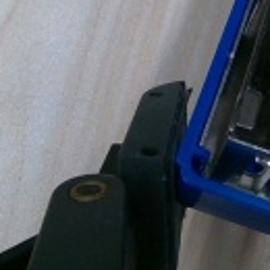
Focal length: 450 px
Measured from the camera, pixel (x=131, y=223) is 7.5 cm away.
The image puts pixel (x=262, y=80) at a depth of 7.8 cm.
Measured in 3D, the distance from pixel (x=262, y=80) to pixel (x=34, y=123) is 8.1 cm.
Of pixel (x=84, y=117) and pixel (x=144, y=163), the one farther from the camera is pixel (x=84, y=117).
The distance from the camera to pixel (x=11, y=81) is 14.3 cm.
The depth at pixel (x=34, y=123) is 14.0 cm.
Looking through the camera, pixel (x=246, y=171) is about 7.5 cm away.
